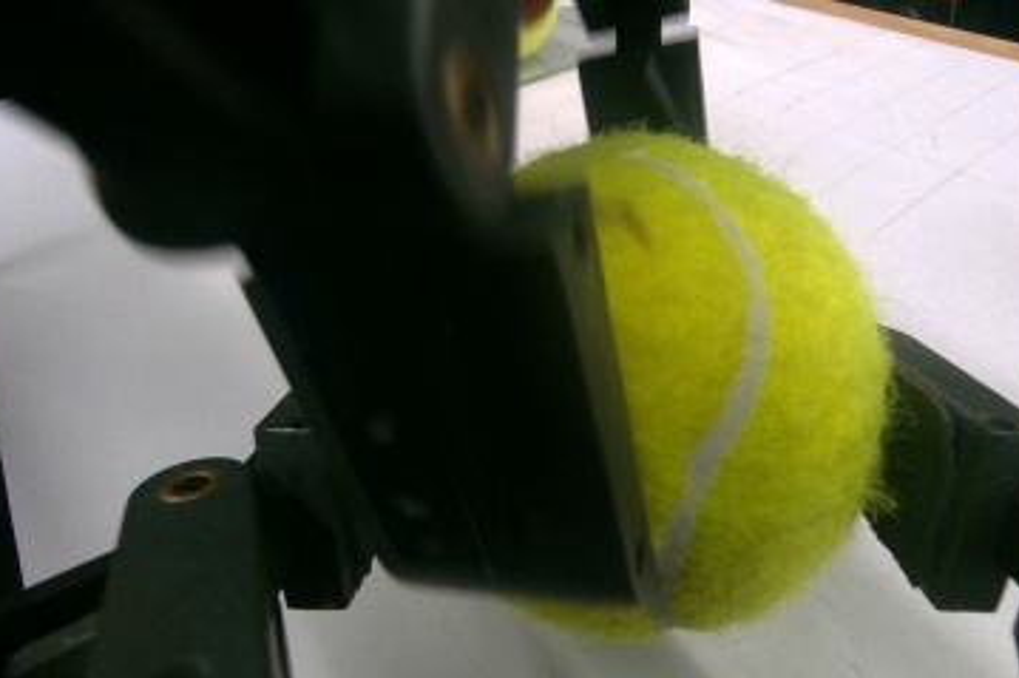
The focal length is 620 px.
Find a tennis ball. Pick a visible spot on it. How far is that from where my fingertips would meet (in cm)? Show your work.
Where the fingertips would meet: pixel (618, 376), depth ≈ 11.2 cm
Tennis ball: pixel (753, 347), depth ≈ 5.2 cm
Ahead = object depth − fingertip depth = 5.2 − 11.2 = -6.0 cm
Right of the fingertips ≈ 0.7 cm
Down from the fingertips ≈ -0.6 cm
Distance = √(ahead² + right² + down²) = √((-6.0)² + 0.7² + (-0.6)²) = 6.1 cm
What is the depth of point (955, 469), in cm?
7.0
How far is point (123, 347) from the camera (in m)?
0.196
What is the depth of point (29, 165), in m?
0.286
